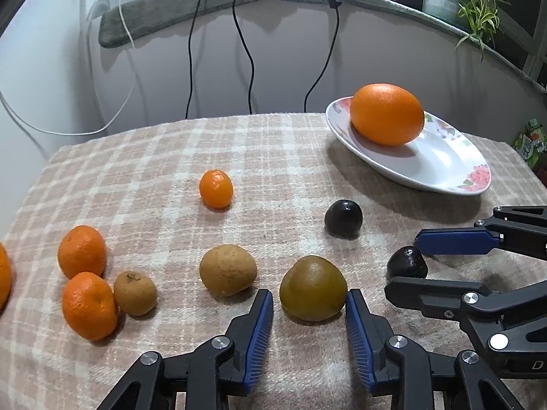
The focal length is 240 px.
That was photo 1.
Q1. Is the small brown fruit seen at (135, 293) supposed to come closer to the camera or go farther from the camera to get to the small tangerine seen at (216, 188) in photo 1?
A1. Farther.

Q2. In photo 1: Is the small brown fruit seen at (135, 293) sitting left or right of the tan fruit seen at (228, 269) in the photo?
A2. Left.

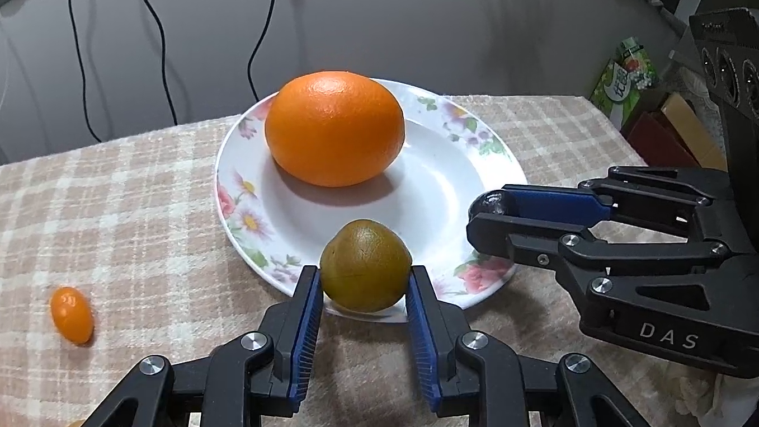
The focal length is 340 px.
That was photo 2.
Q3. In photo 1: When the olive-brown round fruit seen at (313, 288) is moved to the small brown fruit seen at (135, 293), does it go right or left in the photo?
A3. Left.

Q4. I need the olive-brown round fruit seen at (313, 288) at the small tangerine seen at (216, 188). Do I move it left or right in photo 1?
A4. Left.

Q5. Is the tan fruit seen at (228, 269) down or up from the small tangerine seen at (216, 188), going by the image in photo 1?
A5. Down.

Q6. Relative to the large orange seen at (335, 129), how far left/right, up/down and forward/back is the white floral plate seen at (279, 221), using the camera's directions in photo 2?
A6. Left: 2.9 cm, down: 4.5 cm, forward: 0.6 cm.

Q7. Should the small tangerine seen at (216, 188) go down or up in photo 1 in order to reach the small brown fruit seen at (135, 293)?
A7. Down.

